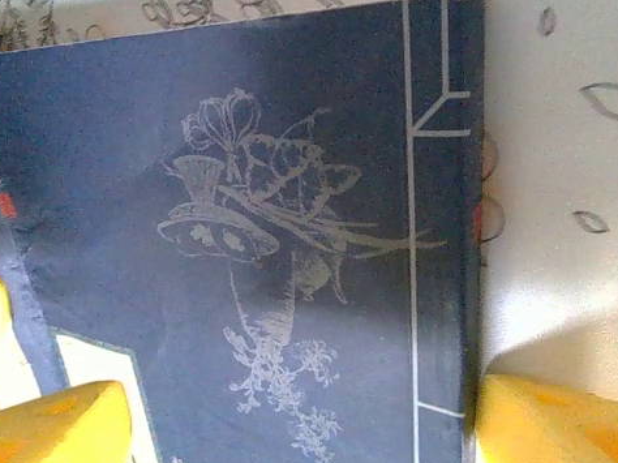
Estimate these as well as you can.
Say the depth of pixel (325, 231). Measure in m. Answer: Estimated at 0.092 m.
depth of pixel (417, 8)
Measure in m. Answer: It's about 0.071 m away.
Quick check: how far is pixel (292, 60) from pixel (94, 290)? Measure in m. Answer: Estimated: 0.081 m.
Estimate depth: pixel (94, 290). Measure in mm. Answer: Roughly 128 mm from the viewpoint.
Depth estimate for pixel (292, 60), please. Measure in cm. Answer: Roughly 8.3 cm from the viewpoint.
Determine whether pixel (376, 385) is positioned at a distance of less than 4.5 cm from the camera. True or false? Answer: False
